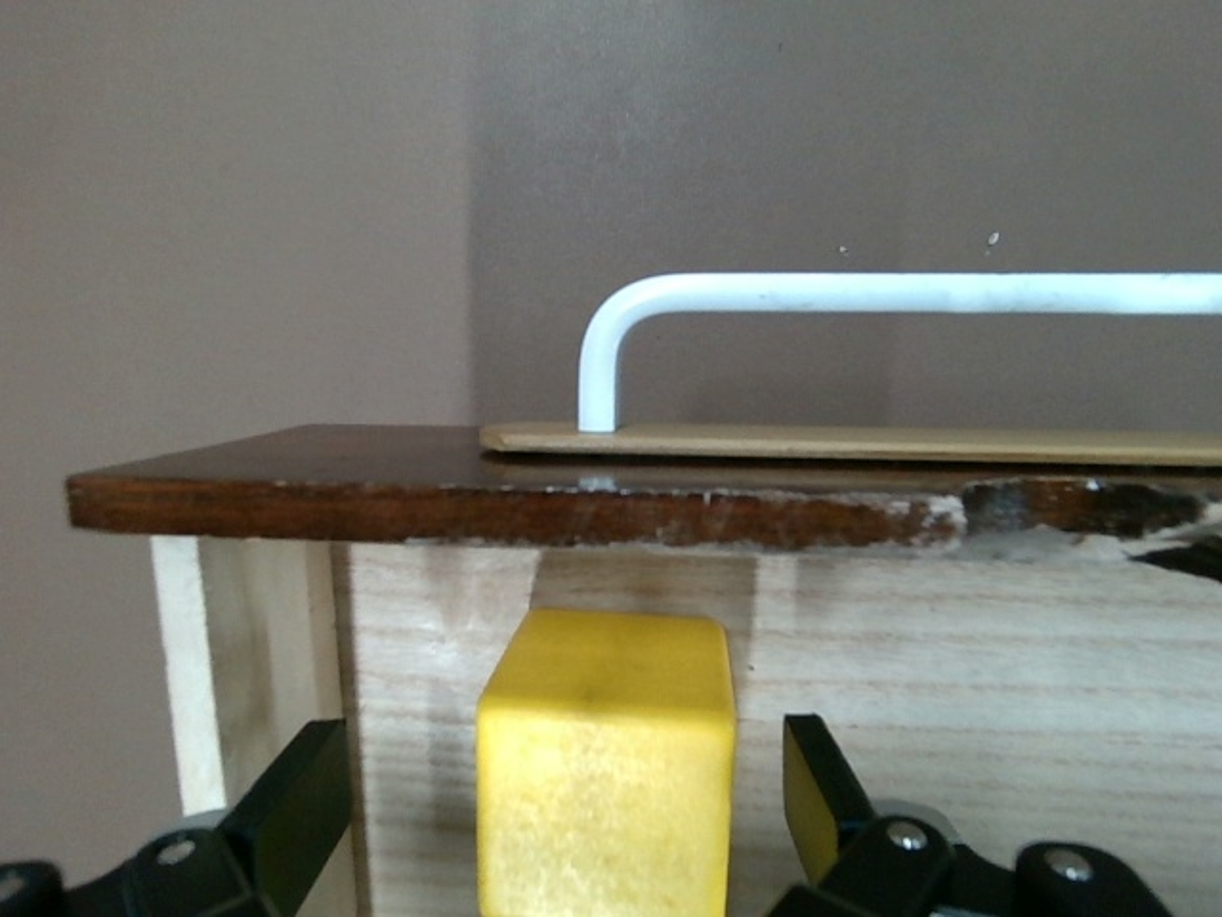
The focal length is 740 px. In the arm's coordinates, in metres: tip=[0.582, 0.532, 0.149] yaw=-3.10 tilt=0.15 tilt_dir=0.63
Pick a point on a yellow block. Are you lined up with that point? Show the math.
Yellow block: at (606, 765)
Spot straight below the gripper: (567, 730)
Error right in the image ≈ 0.012 m
Error up in the image ≈ 0.007 m, ignoring height (the point only appears below the landing spot because of the viewpoint)
Image right, in the arm's axes = (cos(yaw), sin(yaw)) = (cos(-3.10), sin(-3.10)) = (-0.999, -0.042)
Image up, in the arm's axes = (-sin(yaw), cos(yaw)) = (0.042, -0.999)
Move = error right × image right + error up × image up = 0.012 × (-0.999, -0.042) + 0.007 × (0.042, -0.999) = (-0.012, -0.007) m
Goal = tip + move = (0.582, 0.532) + (-0.012, -0.007) = (0.570, 0.525) m
Distance to move = √((-0.012)² + (-0.007)²) = 0.014 m
Lined up (within 0.02 m)? 0.014 < 0.02, so yes
